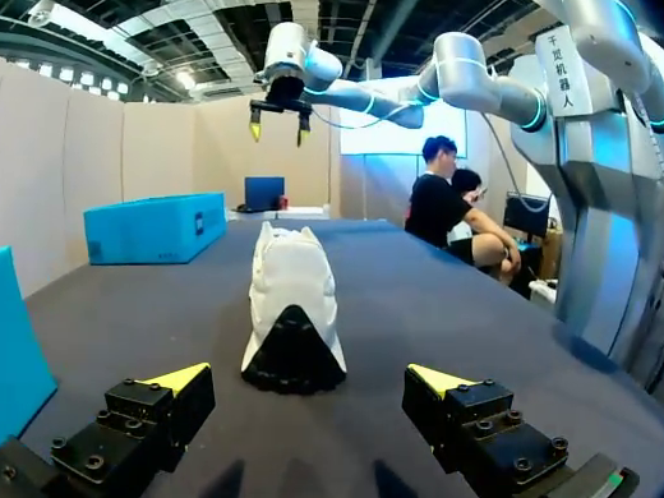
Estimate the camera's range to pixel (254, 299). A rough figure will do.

208 millimetres

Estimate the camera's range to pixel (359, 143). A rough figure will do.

2127 millimetres

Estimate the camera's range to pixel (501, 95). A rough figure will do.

451 millimetres

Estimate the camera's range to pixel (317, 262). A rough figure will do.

197 millimetres

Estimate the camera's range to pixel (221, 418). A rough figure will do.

159 millimetres

